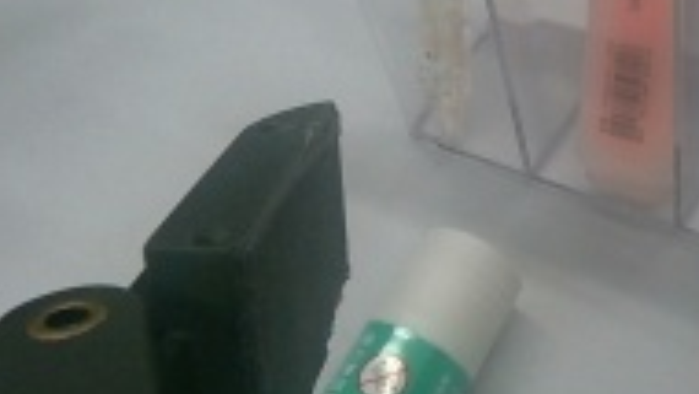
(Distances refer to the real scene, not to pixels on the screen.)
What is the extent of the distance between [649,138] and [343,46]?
126mm

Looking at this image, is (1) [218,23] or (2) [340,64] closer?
(2) [340,64]

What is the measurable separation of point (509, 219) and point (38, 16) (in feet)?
0.698

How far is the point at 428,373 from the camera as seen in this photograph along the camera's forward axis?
15.9 centimetres

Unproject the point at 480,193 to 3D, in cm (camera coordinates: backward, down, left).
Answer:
(-21.1, -0.1, -3.5)

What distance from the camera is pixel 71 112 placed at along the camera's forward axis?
0.928 feet

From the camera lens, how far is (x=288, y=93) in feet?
0.848

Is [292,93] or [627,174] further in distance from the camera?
[292,93]

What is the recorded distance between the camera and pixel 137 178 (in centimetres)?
25.4

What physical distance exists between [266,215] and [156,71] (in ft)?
0.714

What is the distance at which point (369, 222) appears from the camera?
0.709 feet

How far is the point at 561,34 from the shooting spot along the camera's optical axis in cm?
15.7

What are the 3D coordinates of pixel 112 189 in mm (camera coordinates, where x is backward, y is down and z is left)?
(-254, -3, 68)

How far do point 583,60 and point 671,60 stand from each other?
0.021 metres

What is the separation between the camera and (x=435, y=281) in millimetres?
168

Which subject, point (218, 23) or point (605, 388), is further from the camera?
point (218, 23)

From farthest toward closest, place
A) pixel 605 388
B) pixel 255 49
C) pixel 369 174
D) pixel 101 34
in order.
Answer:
pixel 101 34
pixel 255 49
pixel 369 174
pixel 605 388

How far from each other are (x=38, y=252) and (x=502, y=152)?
13.3cm

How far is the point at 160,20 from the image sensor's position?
30.3 cm

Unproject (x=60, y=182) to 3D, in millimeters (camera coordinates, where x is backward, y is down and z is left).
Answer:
(-262, -5, 85)

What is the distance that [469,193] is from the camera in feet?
0.695

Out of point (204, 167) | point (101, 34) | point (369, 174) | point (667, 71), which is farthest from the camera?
point (101, 34)
